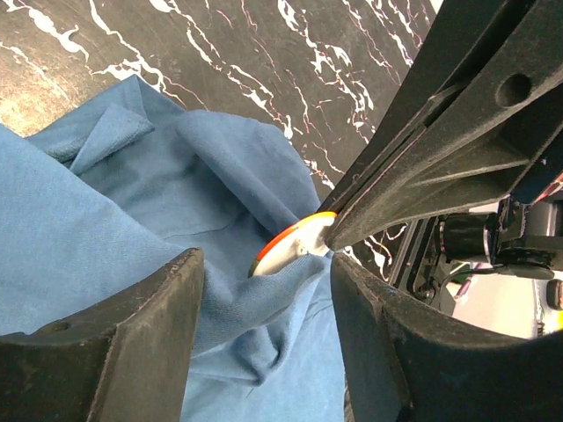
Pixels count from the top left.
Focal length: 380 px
- the garment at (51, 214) side relative to gripper (left/right): Left.
- the garment z-depth: 15.6 centimetres.
